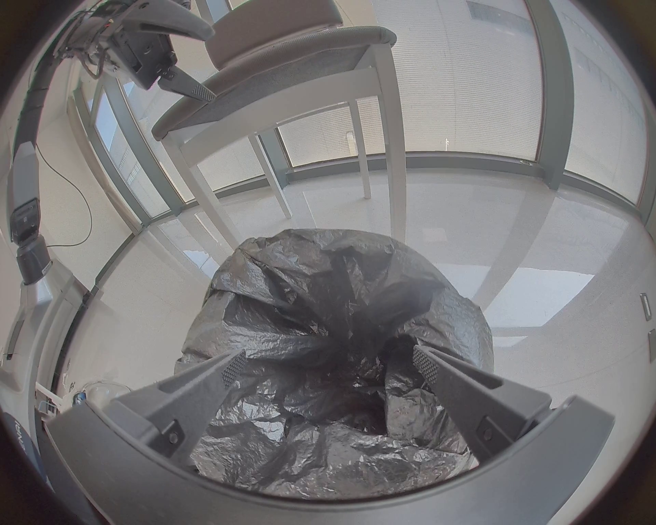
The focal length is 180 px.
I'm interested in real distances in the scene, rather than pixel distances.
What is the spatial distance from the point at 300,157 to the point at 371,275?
104.2 centimetres

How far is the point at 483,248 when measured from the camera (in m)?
0.371

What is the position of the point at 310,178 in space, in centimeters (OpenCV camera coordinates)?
(-9.9, -48.0, 95.1)

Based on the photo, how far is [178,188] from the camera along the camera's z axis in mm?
1370

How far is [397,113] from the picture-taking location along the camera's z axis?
0.185m

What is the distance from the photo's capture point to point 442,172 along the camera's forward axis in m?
0.674

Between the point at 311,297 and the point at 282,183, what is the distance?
953 mm

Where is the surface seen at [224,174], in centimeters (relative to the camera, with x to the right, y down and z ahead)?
(-80.1, -67.8, 116.8)

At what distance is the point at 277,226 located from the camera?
2.312 ft

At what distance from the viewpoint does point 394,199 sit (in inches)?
11.06

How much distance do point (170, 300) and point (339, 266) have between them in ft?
2.671

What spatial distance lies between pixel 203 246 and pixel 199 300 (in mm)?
384

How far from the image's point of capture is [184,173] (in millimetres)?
224

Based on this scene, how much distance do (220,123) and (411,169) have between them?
83.5cm

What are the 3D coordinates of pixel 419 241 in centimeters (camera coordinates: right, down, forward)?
(25.1, -5.6, 45.1)

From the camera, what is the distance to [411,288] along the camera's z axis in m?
0.123

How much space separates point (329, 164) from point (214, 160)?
3.058 feet

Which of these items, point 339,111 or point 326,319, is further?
point 339,111

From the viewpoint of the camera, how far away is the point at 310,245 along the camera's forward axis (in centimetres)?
17.0

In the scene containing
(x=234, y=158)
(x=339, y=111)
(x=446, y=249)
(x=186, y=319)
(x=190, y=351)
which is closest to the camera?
(x=190, y=351)

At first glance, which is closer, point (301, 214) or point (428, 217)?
point (428, 217)

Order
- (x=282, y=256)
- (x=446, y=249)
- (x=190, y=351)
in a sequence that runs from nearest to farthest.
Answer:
(x=190, y=351) < (x=282, y=256) < (x=446, y=249)

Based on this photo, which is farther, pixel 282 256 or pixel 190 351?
pixel 282 256
